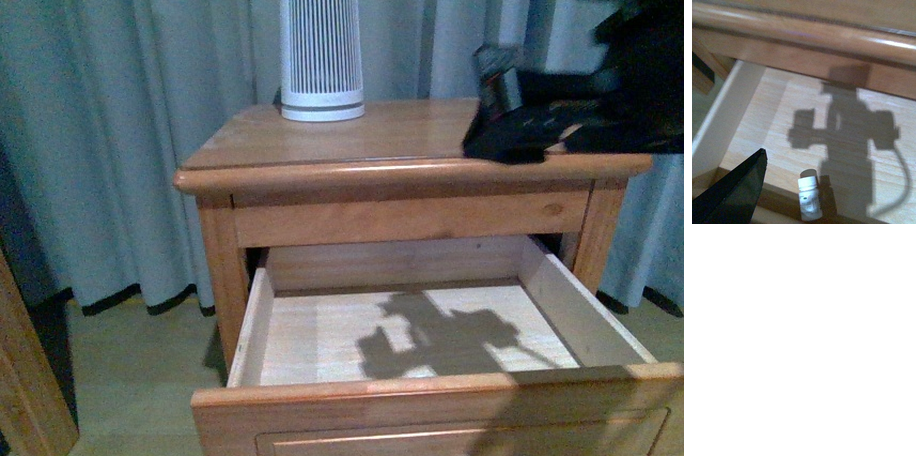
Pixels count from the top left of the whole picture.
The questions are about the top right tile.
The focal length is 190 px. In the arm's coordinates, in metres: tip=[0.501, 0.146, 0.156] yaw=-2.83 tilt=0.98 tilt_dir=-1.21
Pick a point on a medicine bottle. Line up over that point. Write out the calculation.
Medicine bottle: pixel (809, 201)
Spot straight below the gripper: (840, 187)
Error right in the picture ≈ -0.042 m
Error up in the picture ≈ -0.020 m
Picture right, in the arm's axes = (cos(yaw), sin(yaw)) = (cos(-2.83), sin(-2.83)) = (-0.952, -0.307)
Picture up, in the arm's axes = (-sin(yaw), cos(yaw)) = (0.307, -0.952)
Move = error right * picture right + error up * picture up = -0.042 * (-0.952, -0.307) + (-0.020) * (0.307, -0.952) = (0.034, 0.032) m
Target = tip + move = (0.501, 0.146) + (0.034, 0.032) = (0.535, 0.178) m
Distance to move = sqrt(0.034^2 + 0.032^2) = 0.047 m
Already lined up (within 0.02 m)? 0.047 >= 0.02, so no
